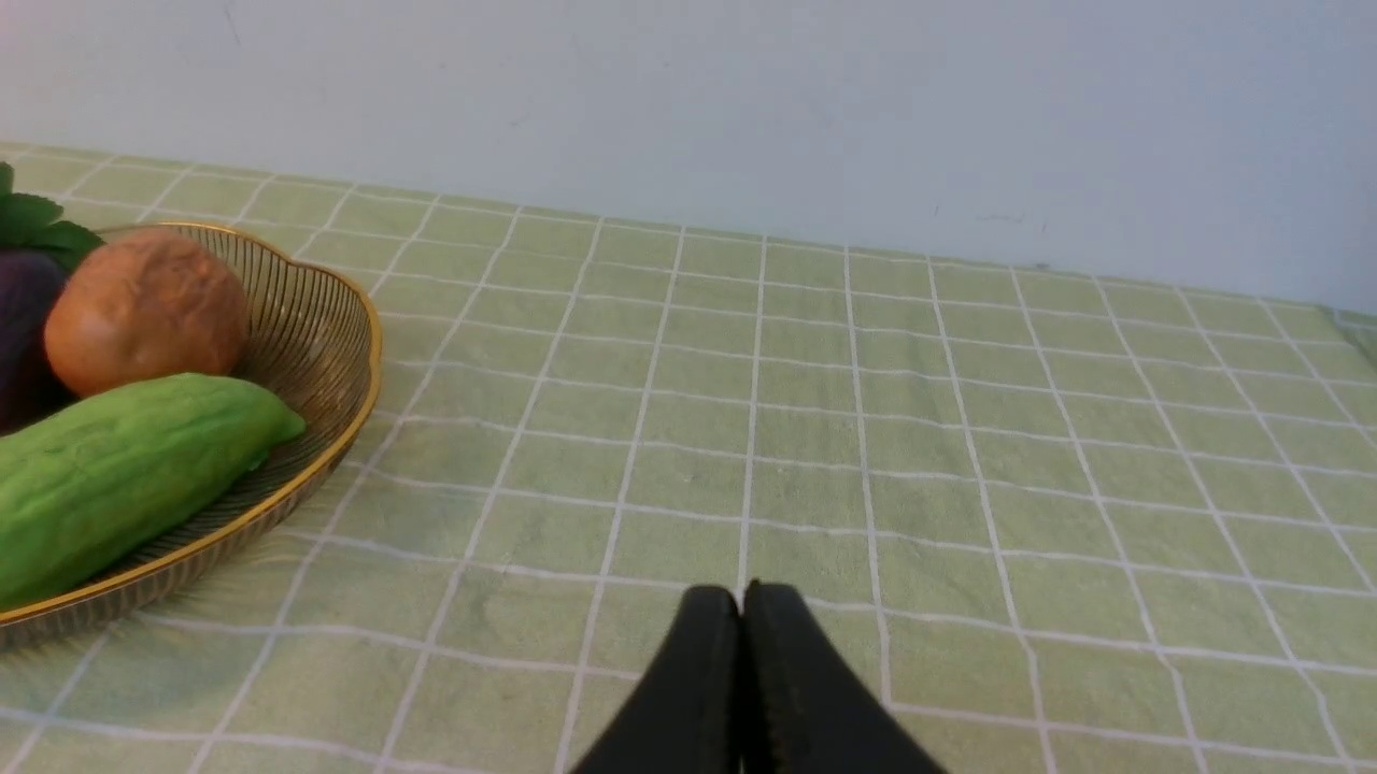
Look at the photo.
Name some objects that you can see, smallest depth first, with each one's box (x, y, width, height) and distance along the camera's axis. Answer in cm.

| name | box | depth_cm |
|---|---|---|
| green cucumber | [0, 374, 306, 237] | 30.9 |
| orange round fruit | [43, 228, 207, 170] | 38.0 |
| purple eggplant | [0, 250, 74, 185] | 38.8 |
| brown wicker basket | [0, 223, 382, 427] | 43.6 |

